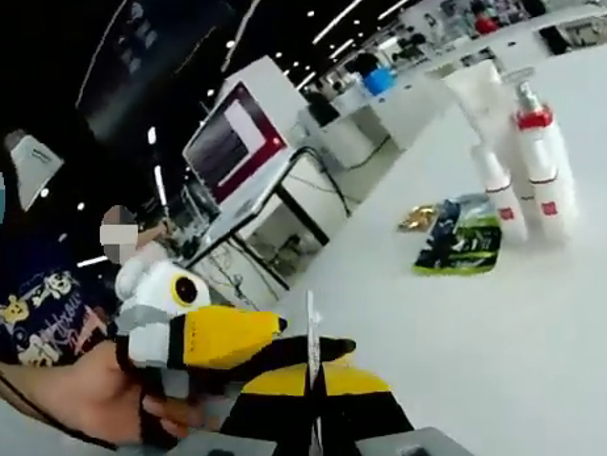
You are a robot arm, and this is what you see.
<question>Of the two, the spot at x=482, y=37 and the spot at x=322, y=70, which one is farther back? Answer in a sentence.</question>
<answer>That's the spot at x=322, y=70.</answer>
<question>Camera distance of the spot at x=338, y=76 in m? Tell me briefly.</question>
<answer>4.96 metres from the camera.</answer>
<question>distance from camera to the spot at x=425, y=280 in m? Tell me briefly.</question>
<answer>Looks like 0.31 metres.</answer>
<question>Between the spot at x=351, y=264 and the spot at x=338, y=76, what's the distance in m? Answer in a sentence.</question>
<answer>That's roughly 5.50 metres.</answer>
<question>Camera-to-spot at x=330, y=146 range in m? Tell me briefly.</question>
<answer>Approximately 3.85 metres.</answer>
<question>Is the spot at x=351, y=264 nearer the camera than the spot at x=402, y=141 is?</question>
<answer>yes</answer>
